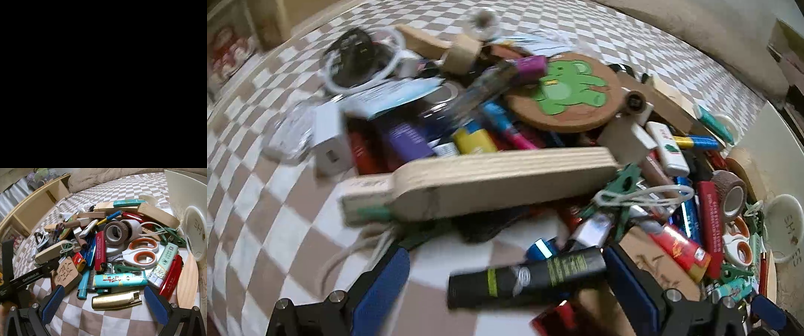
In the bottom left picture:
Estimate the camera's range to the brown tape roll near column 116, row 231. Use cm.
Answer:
18 cm.
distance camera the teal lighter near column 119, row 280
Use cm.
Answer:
13 cm.
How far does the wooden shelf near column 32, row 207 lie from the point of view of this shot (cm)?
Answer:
74 cm.
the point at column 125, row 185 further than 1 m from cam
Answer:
No.
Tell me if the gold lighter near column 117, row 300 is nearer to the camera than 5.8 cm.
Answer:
No.
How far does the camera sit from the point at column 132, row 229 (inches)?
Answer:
6 in.
